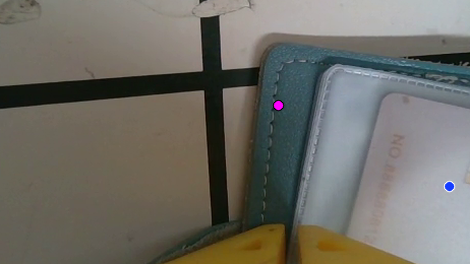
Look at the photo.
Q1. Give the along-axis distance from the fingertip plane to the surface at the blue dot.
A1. 0.6 cm

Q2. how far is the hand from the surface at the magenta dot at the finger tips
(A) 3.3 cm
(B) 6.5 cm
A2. (A)

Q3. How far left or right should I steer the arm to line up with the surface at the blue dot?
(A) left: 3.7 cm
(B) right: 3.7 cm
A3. (B)

